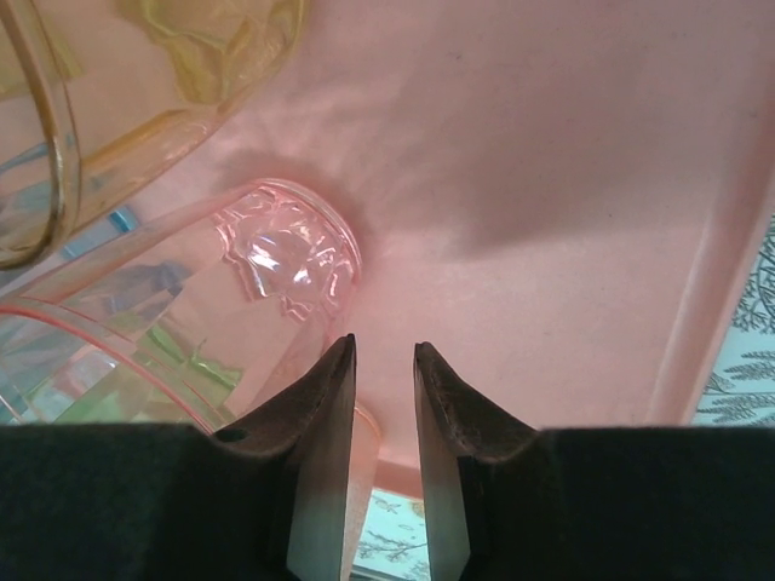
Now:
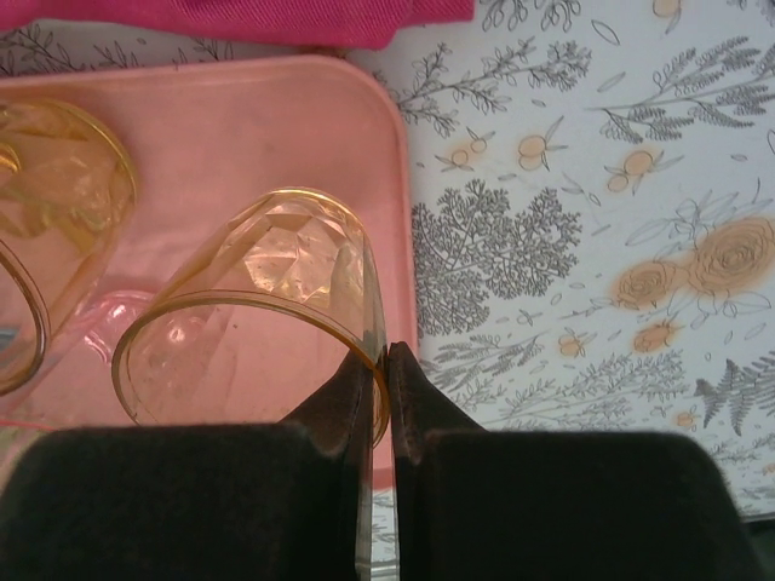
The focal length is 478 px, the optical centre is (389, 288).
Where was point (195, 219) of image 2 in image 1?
[386, 64]
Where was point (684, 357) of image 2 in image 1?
out of view
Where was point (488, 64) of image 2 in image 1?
out of view
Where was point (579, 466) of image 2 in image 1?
on the gripper
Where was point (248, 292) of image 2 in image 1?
moved
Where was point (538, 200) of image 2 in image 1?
out of view
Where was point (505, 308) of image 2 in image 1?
out of view
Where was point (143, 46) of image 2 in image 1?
out of view
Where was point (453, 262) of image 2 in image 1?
out of view
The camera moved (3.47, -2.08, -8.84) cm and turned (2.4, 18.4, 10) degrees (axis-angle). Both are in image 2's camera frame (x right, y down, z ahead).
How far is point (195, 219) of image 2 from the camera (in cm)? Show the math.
Match in image 1: (386, 64)
Lens distortion: small
Without the rotation = (386, 64) rotated by (-2.4, -18.4, -10) degrees = (189, 92)
Parallax in y = 92 - 219 = -127 px
Pixels from centre = 92 - 288 = -196 px
Depth = (focal length × move down - pixels from centre × move ahead) / parallax = (478 × (-2.08) - (-196) × (-8.84)) / (-127) = (-994.24 - 1732.64) / (-127) = -2726.88 / (-127) = 21.5 cm
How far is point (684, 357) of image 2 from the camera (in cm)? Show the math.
Match in image 1: out of view, so can't triangulate
Depth by eye ≈ 27.0 cm
